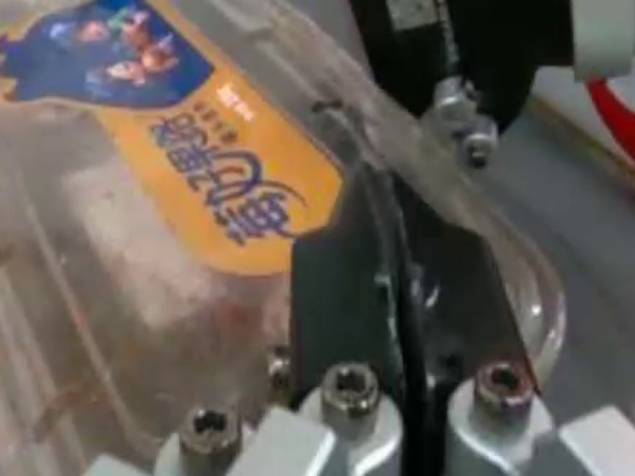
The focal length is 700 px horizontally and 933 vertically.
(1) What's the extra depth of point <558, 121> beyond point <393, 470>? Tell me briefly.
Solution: Around 25.1 cm deeper.
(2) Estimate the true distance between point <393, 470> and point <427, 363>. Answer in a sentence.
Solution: They're about 1.5 cm apart.
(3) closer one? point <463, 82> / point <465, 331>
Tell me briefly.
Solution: Closer: point <465, 331>
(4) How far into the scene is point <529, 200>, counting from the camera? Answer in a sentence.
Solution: I'd estimate 28.1 cm.
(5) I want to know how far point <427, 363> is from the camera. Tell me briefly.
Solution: About 9.9 cm.
